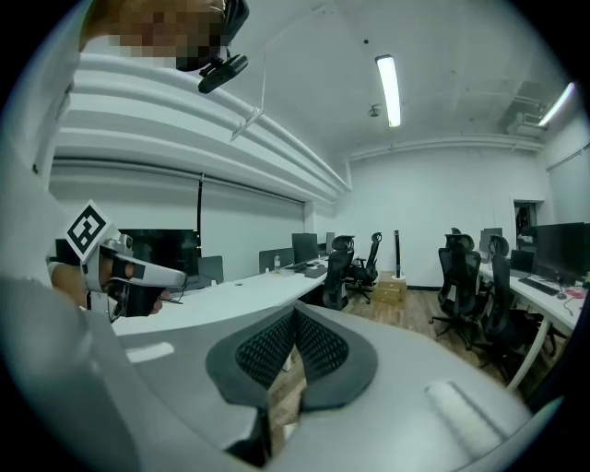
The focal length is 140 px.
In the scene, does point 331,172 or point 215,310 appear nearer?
point 215,310

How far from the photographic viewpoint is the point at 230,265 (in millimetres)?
1405

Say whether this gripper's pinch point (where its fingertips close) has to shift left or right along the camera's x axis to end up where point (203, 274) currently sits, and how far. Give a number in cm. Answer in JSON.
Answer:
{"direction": "left", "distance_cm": 70.7}

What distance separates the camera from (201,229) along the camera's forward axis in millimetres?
1181

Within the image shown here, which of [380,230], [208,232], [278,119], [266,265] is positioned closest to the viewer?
[208,232]

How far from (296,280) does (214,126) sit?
1.653 meters

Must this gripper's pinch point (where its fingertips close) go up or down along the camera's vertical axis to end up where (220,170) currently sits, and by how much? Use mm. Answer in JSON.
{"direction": "up", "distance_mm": 680}

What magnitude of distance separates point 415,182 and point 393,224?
3.174 feet

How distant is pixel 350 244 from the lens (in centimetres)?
137.2

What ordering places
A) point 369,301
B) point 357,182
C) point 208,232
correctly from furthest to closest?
point 357,182 → point 369,301 → point 208,232

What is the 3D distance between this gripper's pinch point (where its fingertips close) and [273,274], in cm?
141.5

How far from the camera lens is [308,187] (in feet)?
7.446

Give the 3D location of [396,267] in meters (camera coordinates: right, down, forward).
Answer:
(1.707, 0.526, 1.998)

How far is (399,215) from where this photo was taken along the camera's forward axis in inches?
91.97

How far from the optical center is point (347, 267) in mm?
1536

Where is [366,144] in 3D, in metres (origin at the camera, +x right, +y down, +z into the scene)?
(1.504, -1.945, 2.424)

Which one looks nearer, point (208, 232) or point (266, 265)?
point (208, 232)

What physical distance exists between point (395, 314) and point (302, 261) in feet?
5.292

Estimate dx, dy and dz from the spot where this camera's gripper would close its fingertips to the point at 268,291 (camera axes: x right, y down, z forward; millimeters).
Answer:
(-189, 360, 881)

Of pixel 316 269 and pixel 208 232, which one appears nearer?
pixel 208 232

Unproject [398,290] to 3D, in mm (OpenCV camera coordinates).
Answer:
(1672, 878, 1853)

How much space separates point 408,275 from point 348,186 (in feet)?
6.902

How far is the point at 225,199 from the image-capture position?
4.528 feet

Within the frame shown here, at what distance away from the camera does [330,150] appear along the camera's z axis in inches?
112.59

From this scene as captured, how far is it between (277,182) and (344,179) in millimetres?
1774

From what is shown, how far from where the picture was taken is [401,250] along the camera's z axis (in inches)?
91.75

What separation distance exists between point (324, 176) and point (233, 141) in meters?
1.410
